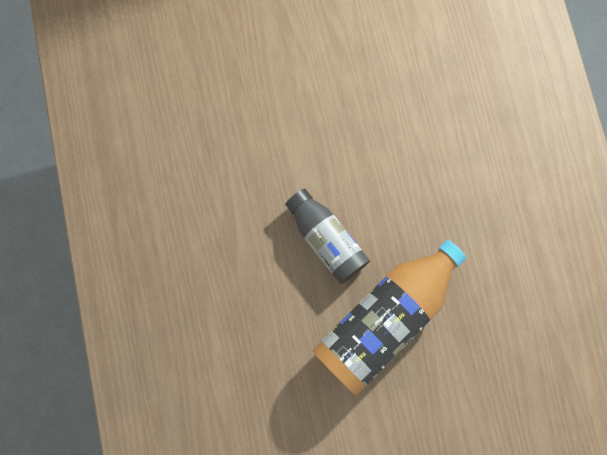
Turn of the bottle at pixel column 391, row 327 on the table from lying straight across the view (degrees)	45
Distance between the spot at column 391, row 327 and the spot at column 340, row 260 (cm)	10
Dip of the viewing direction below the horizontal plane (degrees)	79
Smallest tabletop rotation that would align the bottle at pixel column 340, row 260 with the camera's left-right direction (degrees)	52
